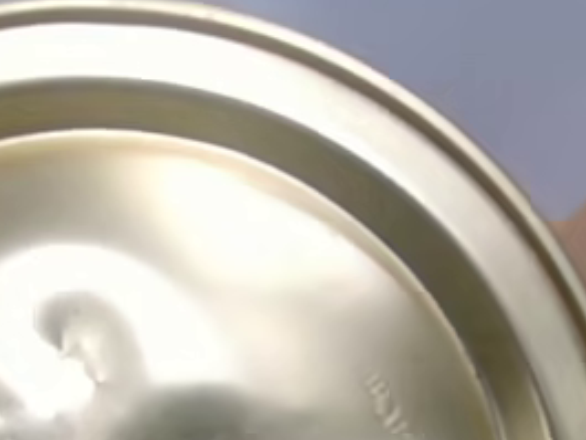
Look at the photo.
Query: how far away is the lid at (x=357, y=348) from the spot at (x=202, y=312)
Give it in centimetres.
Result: 2.9cm
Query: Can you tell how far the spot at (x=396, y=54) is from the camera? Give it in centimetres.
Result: 37.2cm
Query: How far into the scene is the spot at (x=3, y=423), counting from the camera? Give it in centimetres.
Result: 14.3cm
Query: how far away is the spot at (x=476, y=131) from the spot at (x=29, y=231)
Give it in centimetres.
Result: 32.6cm
